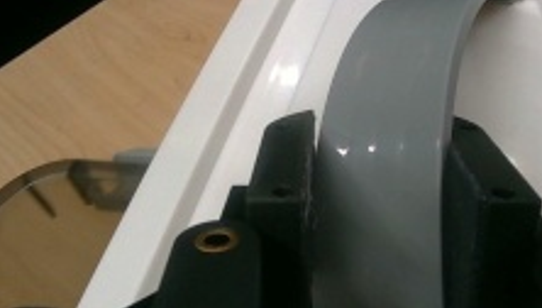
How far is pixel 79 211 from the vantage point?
26.4cm

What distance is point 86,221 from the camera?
0.882 feet

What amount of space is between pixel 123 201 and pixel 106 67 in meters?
0.287

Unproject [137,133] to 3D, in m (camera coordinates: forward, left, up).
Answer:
(0.444, 0.108, 0.017)

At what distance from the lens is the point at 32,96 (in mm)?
508

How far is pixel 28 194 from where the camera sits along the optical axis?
253mm

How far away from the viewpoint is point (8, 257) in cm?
25.2

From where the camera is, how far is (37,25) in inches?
28.73

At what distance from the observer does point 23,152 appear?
1.510 ft

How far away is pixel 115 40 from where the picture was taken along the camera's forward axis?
1.762ft

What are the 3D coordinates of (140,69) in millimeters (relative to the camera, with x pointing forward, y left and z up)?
(497, 119, 78)

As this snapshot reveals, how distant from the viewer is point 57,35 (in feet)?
1.860

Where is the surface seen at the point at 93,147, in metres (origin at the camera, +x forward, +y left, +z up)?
(0.445, 0.143, 0.005)

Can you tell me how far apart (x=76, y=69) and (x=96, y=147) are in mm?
115
